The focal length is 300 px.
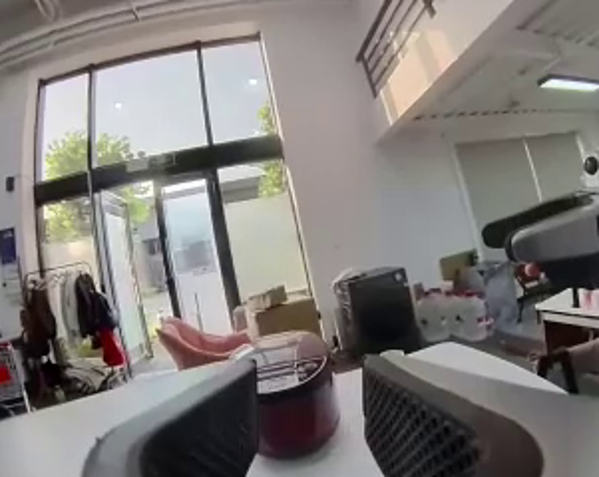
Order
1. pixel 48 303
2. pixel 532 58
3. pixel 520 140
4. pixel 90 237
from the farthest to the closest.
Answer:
pixel 520 140
pixel 90 237
pixel 48 303
pixel 532 58

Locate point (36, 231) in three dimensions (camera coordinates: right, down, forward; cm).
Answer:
(-362.5, -2.9, 340.5)

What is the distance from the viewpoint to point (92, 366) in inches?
122.33

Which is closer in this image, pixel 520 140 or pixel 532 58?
pixel 532 58

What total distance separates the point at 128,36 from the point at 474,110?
5.242 meters

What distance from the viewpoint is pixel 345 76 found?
12.649 ft

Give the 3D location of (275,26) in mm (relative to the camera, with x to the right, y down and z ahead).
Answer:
(-374, -3130, 3812)

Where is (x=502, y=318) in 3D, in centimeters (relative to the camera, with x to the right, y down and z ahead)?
(254.9, 106.3, 332.3)

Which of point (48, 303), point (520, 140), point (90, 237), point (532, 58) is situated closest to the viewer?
point (532, 58)

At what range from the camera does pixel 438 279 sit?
385.5 centimetres

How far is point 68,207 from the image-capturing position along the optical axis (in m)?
3.531

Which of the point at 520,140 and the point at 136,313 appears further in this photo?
the point at 520,140

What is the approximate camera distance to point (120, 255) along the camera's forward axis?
3609mm

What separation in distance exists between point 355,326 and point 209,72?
3909 millimetres

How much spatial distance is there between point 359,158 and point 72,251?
4.036m

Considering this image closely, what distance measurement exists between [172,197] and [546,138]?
21.150 ft

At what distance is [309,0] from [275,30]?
2.506 ft

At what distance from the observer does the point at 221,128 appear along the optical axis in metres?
3.873

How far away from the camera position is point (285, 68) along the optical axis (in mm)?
3778

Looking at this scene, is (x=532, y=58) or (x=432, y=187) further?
(x=432, y=187)

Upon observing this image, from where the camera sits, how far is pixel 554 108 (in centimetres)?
398.1

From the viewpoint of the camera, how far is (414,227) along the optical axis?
385.3 cm

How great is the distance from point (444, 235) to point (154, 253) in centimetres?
389.5
